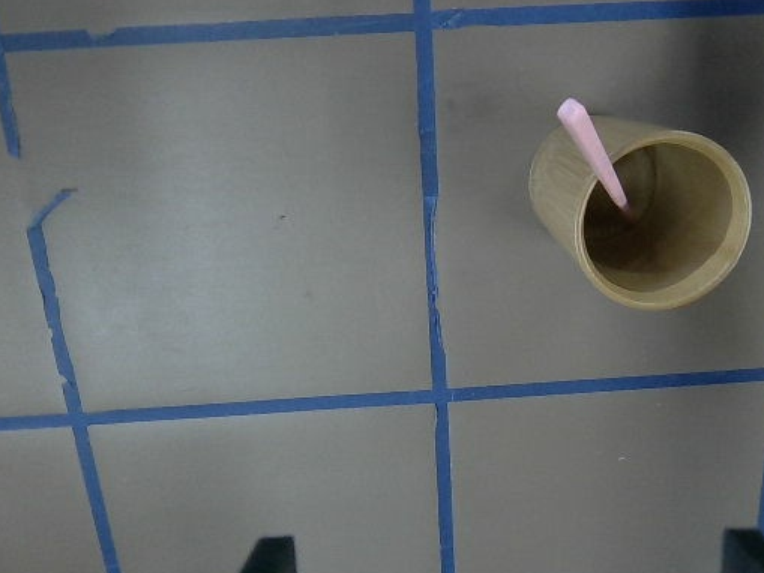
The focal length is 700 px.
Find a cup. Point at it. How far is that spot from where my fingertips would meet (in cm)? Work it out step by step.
Where the fingertips would meet: at (504, 546), depth ≈ 16.0 cm
Cup: at (658, 258), depth ≈ 37.0 cm
Ahead = object depth − fingertip depth = 37.0 − 16.0 = 21.0 cm
Right of the fingertips ≈ 9.7 cm
Down from the fingertips ≈ -7.7 cm
Distance = √(ahead² + right² + down²) = √(21.0² + 9.7² + (-7.7)²) = 24.4 cm
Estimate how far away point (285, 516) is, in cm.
49.8
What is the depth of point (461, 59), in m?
0.407
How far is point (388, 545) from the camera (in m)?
0.511
